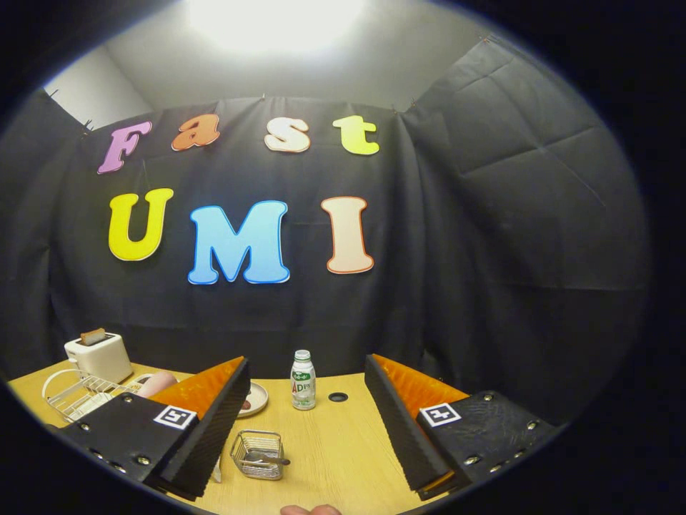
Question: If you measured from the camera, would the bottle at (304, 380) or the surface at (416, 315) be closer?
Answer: The bottle at (304, 380), by the look of it.

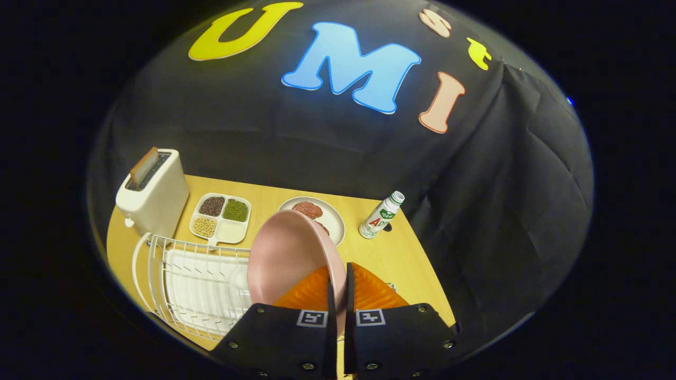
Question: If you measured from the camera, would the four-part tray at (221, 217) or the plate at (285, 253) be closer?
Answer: The plate, by the look of it.

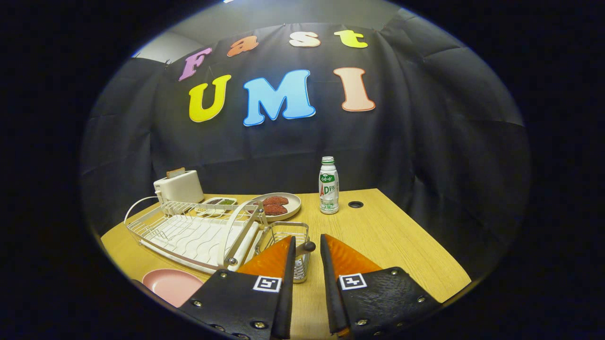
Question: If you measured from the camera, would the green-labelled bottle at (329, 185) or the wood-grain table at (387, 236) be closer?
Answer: The wood-grain table, by the look of it.

